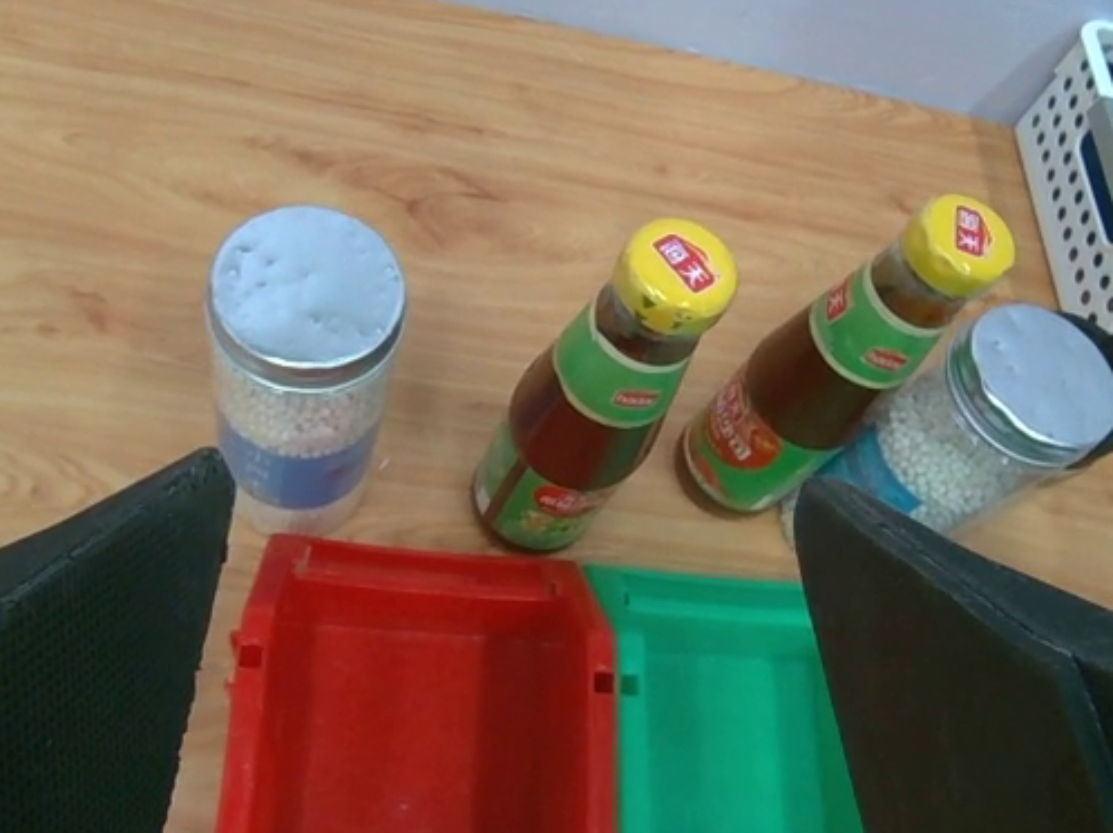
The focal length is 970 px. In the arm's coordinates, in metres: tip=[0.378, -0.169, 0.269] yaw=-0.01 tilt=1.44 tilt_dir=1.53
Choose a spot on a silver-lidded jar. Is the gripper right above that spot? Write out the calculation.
Silver-lidded jar: at (307, 360)
Going straight down, the gripper lands at: (368, 770)
Error right in the picture: about -0.039 m
Error up in the picture: about 0.081 m
Picture right, in the arm's axes = (cos(yaw), sin(yaw)) = (cos(-0.01), sin(-0.01)) = (1.000, -0.010)
Picture up, in the arm's axes = (-sin(yaw), cos(yaw)) = (0.010, 1.000)
Move = error right * picture right + error up * picture up = -0.039 * (1.000, -0.010) + 0.081 * (0.010, 1.000) = (-0.038, 0.081) m
Goal = tip + move = (0.378, -0.169) + (-0.038, 0.081) = (0.340, -0.088) m
Distance to move = sqrt((-0.038)^2 + 0.081^2) = 0.089 m
Lined up (within 0.02 m)? 0.089 >= 0.02, so no
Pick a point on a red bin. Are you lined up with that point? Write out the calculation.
Red bin: at (419, 740)
Going straight down, the gripper lands at: (368, 770)
Error right in the picture: about 0.018 m
Error up in the picture: about 0.012 m
Picture right, in the arm's axes = (cos(yaw), sin(yaw)) = (cos(-0.01), sin(-0.01)) = (1.000, -0.010)
Picture up, in the arm's axes = (-sin(yaw), cos(yaw)) = (0.010, 1.000)
Move = error right * picture right + error up * picture up = 0.018 * (1.000, -0.010) + 0.012 * (0.010, 1.000) = (0.018, 0.012) m
Goal = tip + move = (0.378, -0.169) + (0.018, 0.012) = (0.396, -0.157) m
Distance to move = sqrt(0.018^2 + 0.012^2) = 0.022 m
Lined up (within 0.02 m)? 0.022 >= 0.02, so no
